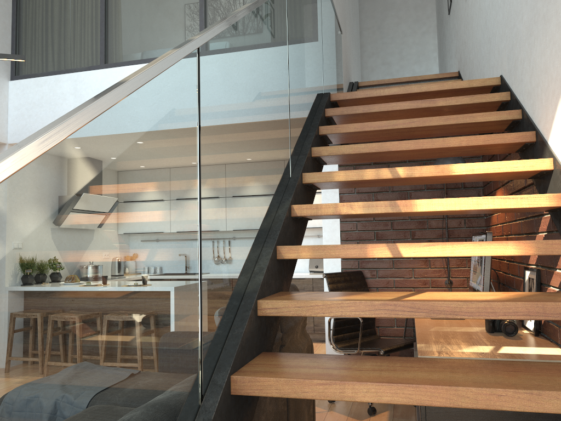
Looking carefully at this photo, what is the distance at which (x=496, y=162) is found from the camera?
212cm

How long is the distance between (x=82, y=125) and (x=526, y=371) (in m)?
1.24

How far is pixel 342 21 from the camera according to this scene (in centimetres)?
514

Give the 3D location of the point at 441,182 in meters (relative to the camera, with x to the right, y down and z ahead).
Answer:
(0.80, -0.14, 2.43)

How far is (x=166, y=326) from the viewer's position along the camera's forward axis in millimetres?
1075

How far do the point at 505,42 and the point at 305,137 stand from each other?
1.38 meters

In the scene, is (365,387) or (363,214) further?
(363,214)

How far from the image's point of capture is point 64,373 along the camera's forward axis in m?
0.75

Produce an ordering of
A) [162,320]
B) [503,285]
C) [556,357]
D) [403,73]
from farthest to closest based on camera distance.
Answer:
[403,73]
[503,285]
[556,357]
[162,320]

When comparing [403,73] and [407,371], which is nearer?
[407,371]

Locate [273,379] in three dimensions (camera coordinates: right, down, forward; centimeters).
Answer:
(-2, 44, 128)

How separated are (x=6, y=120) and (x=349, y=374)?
5.31 meters

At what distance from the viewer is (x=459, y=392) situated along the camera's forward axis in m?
1.17

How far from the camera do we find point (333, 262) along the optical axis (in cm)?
432

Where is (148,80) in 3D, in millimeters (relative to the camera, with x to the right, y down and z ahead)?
(-279, -275, 1027)

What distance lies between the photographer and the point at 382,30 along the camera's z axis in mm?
8470

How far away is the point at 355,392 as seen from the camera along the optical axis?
1.23m

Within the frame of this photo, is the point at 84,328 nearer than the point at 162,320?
Yes

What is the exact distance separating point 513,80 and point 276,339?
1981mm

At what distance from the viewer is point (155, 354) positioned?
3.35 ft

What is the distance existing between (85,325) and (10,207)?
9.7 inches

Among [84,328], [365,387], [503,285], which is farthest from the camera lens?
[503,285]

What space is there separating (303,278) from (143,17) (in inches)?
140
